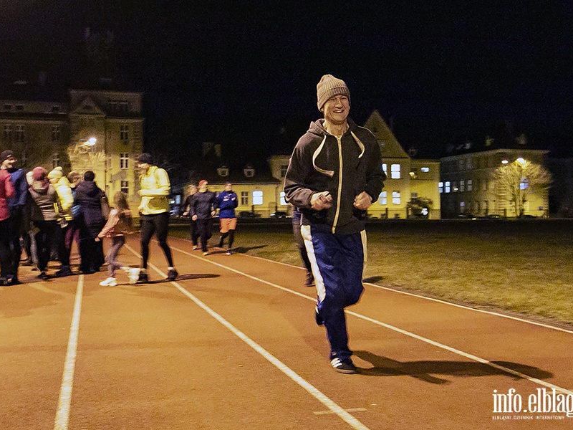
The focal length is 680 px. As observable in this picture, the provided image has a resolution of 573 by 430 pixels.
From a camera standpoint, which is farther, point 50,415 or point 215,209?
point 215,209

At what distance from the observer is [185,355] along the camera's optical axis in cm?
653

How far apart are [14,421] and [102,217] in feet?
31.2

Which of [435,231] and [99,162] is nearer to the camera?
[435,231]

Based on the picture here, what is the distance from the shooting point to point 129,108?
75.9 m

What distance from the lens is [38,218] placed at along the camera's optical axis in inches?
519

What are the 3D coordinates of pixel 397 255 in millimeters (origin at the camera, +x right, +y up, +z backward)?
(3128, -1137, -19185)

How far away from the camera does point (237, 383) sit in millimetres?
5518

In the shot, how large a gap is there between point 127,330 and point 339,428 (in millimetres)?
4085

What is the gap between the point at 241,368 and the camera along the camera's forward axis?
6.04 meters

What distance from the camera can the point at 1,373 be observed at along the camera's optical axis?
5915 millimetres

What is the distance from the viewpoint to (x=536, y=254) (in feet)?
63.2

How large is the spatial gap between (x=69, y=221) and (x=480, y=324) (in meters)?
8.81

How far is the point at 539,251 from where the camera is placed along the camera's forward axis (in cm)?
2009

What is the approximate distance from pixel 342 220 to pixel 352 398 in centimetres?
150

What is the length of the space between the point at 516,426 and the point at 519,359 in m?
1.98

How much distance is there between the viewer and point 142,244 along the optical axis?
12263 mm

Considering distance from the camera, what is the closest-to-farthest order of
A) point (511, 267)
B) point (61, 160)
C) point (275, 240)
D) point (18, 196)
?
point (18, 196) < point (511, 267) < point (275, 240) < point (61, 160)

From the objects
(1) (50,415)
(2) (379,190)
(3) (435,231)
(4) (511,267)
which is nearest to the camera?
(1) (50,415)

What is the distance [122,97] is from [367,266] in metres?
64.6

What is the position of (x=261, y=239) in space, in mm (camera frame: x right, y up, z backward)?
(-1031, -1001, -28465)

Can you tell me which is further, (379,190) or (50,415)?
(379,190)

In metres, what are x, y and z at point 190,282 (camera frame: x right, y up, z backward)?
(-1.75, -1.23, -12.41)
